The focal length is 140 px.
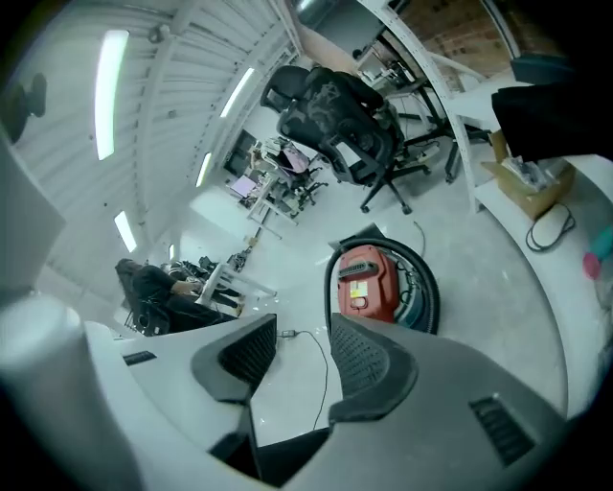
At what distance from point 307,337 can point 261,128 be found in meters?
5.507

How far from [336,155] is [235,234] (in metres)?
4.244

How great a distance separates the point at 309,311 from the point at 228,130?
16.915 ft

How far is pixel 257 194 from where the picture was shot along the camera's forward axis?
90.96 inches

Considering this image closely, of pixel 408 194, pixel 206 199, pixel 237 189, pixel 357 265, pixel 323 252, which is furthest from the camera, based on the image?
pixel 206 199

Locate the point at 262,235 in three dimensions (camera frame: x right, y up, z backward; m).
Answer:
(-1.217, 0.257, -4.225)

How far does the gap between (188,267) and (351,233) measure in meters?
2.489

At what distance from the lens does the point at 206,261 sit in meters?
4.898

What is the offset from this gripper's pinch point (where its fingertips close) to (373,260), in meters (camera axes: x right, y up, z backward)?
(0.238, -0.001, -0.350)

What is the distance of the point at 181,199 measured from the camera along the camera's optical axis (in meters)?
3.546

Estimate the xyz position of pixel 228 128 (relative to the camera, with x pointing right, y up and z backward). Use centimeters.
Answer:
(-221.4, 341.2, -331.1)

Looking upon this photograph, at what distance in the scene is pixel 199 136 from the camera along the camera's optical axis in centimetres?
263.4

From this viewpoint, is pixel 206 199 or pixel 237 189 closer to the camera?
pixel 237 189

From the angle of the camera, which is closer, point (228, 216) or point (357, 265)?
point (357, 265)

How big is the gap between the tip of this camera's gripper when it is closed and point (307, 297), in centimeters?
126.0

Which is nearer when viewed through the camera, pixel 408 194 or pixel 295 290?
pixel 408 194

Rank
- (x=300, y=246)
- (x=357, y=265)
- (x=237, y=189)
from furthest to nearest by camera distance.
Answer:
(x=237, y=189), (x=300, y=246), (x=357, y=265)

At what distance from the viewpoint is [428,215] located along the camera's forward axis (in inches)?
30.20

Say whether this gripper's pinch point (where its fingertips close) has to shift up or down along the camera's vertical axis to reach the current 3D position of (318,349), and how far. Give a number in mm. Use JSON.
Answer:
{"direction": "down", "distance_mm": 685}

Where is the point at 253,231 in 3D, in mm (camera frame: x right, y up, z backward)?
(-1732, 428, -4824)

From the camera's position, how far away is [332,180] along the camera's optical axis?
2348mm

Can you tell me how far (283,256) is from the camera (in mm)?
2208

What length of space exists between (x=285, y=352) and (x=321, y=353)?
0.407 metres

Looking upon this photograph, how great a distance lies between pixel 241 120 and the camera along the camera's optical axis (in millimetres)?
3529

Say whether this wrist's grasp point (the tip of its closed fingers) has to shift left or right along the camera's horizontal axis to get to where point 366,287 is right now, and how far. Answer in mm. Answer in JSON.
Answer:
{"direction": "right", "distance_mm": 206}

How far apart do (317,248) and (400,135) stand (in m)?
1.285

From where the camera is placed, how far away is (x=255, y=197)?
2.300 metres
